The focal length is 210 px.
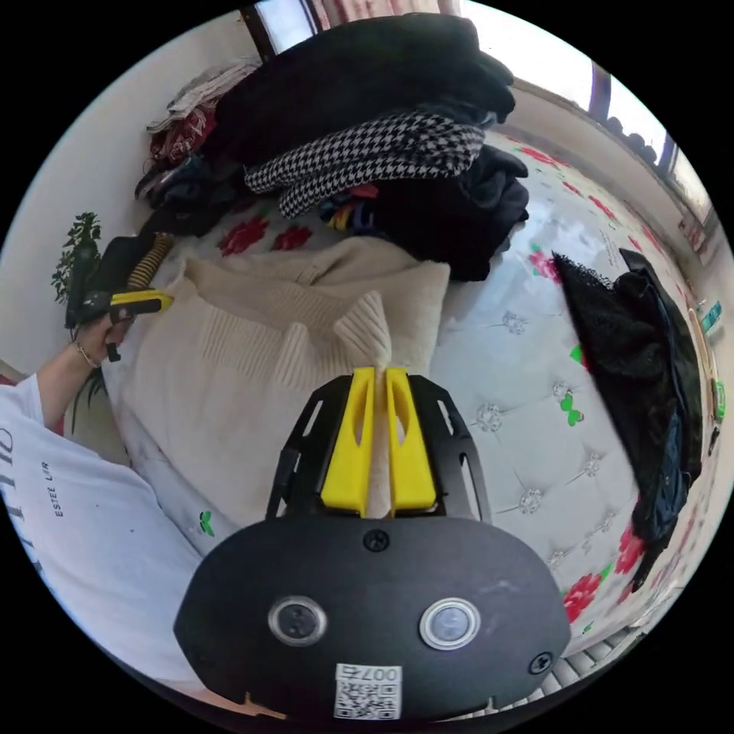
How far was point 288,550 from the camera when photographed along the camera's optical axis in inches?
1.61

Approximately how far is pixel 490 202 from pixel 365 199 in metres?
0.21

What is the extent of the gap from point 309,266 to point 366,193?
16.2 centimetres

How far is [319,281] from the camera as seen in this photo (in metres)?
0.35

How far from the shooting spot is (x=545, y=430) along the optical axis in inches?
10.73

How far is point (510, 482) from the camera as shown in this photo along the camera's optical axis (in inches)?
10.24

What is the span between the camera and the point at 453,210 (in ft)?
0.79

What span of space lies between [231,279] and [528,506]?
69.8cm

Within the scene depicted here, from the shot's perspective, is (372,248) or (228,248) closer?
(372,248)

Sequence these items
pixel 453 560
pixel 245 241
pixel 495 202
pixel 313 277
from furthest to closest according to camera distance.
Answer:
pixel 245 241 → pixel 313 277 → pixel 495 202 → pixel 453 560

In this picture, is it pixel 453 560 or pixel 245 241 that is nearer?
pixel 453 560

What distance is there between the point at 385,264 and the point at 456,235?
12.3 centimetres

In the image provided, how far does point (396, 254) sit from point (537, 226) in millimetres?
475

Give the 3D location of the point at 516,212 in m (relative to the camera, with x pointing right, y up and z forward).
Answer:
(0.254, 0.277, 0.254)

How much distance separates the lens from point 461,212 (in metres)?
0.24

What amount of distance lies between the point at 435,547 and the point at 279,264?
1.528 ft

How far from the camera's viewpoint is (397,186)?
244 millimetres

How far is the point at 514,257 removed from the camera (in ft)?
1.22

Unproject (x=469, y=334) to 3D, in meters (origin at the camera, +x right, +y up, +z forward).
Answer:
(0.169, 0.066, 0.333)

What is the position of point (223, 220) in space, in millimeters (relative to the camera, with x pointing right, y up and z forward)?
(-547, 579, 577)

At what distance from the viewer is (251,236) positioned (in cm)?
50.2

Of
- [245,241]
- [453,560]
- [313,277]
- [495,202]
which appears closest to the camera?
[453,560]

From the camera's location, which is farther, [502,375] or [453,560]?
[502,375]
